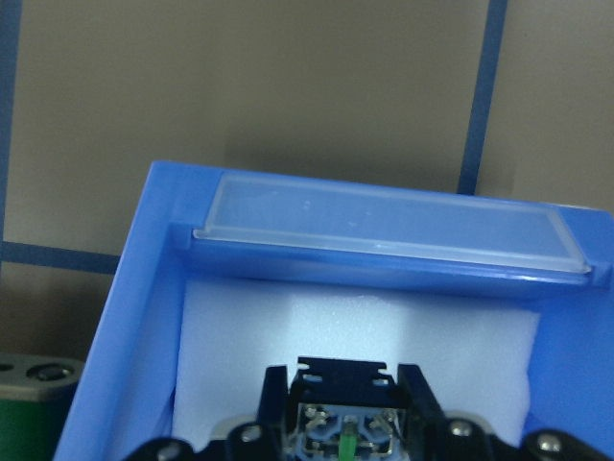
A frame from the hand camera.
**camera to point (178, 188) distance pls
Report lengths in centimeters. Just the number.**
17.2

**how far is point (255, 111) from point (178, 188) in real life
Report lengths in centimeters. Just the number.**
7.5

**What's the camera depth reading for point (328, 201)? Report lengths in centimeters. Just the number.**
18.0

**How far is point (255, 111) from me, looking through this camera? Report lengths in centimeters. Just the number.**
22.8

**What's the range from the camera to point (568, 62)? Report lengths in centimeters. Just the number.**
24.3

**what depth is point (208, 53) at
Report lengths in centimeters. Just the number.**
22.3

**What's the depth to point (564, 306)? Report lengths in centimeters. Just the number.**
20.2

